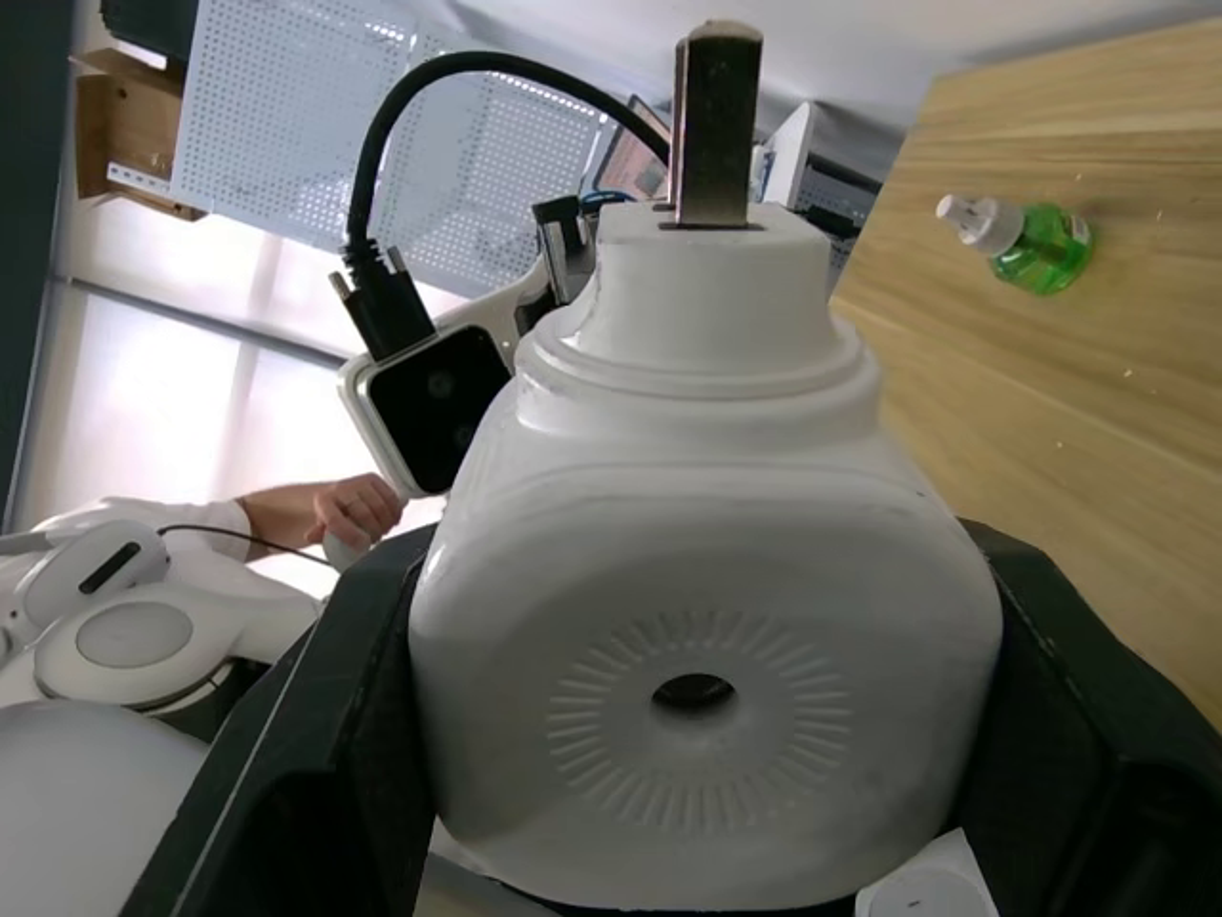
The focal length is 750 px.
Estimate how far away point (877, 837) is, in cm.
7.8
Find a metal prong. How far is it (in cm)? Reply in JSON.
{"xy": [718, 58], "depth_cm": 6.6}
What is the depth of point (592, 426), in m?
0.068
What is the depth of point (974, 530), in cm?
8.3
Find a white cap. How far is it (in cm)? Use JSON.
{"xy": [990, 224], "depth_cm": 40.7}
